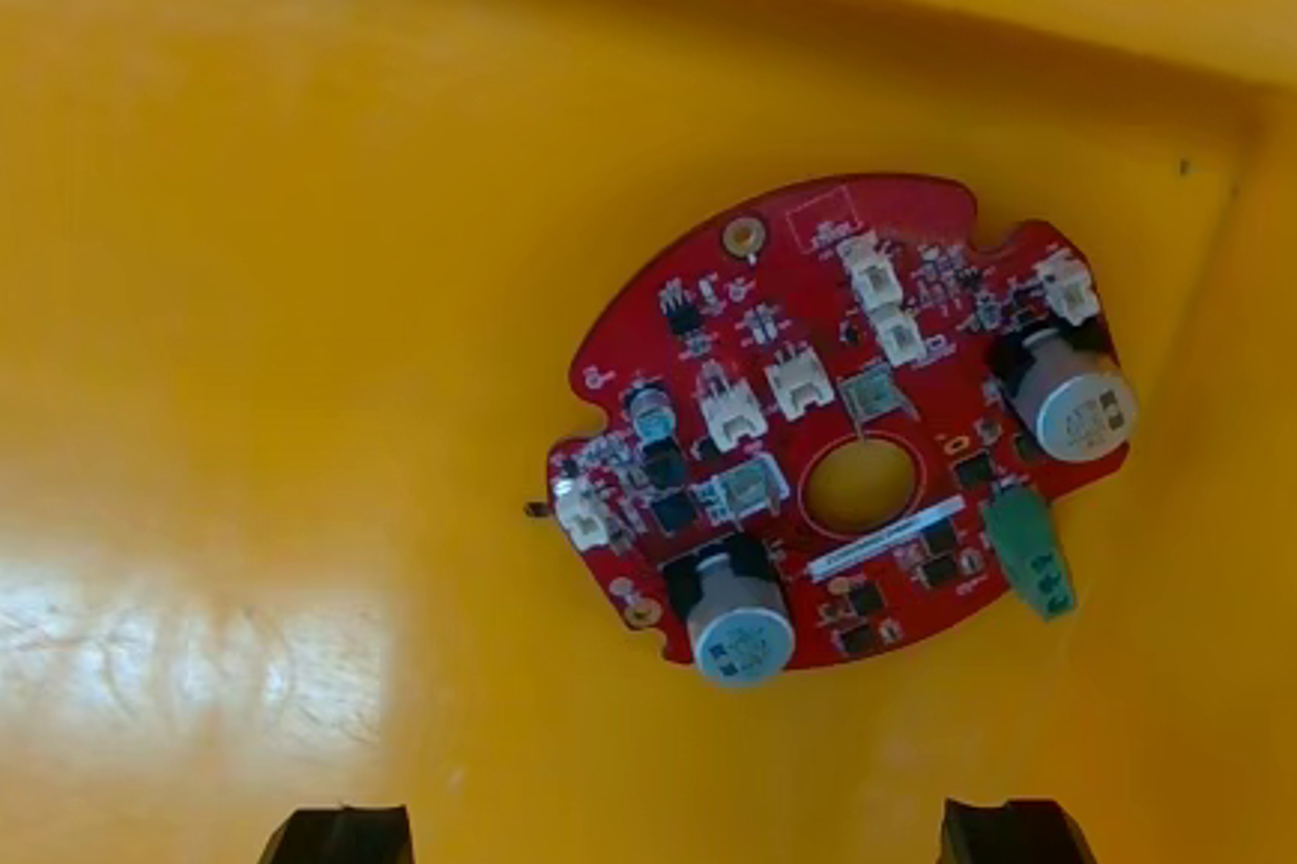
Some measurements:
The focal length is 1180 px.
Prompt: Find the true width of the round red circuit board at (853, 423).
Response: 8.8 cm.

Prompt: depth from camera for the round red circuit board at (853, 423)
Response: 18.4 cm.

